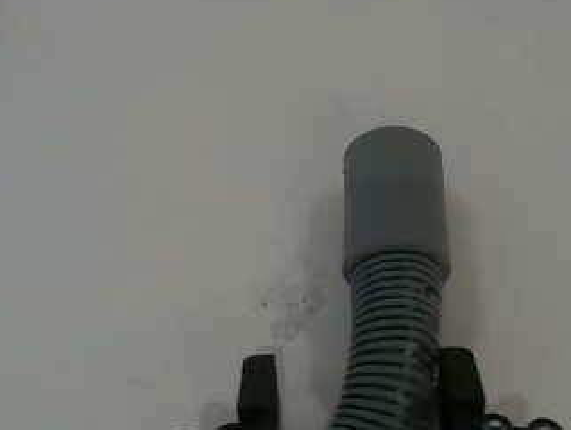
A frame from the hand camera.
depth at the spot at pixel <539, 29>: 0.220m
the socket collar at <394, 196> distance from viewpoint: 0.172m
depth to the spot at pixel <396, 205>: 0.171m
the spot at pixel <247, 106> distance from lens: 0.218m
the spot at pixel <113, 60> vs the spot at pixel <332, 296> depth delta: 0.058m
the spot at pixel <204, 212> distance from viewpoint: 0.199m
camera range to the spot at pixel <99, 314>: 0.186m
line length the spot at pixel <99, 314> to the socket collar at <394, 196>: 0.082m
